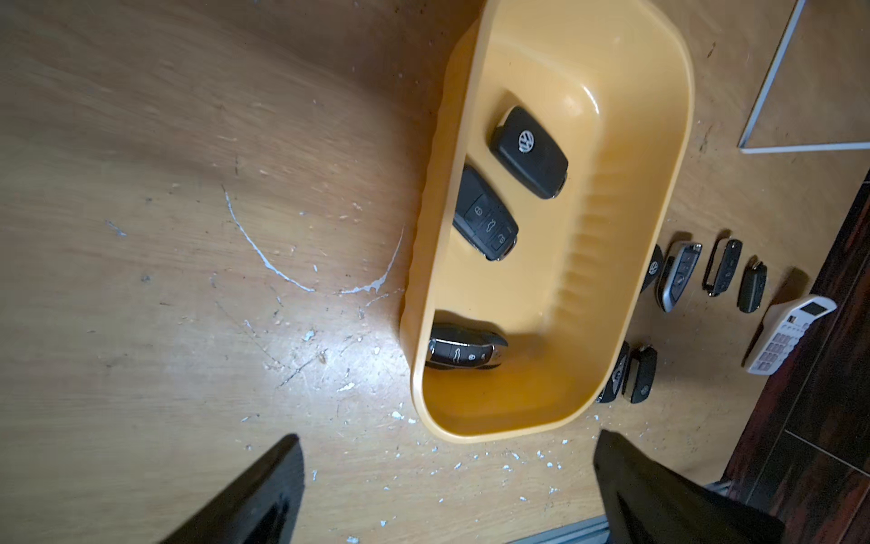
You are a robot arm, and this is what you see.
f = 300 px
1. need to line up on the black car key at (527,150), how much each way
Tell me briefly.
Correction is 5.7cm right and 6.5cm up.
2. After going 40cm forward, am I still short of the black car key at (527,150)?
No.
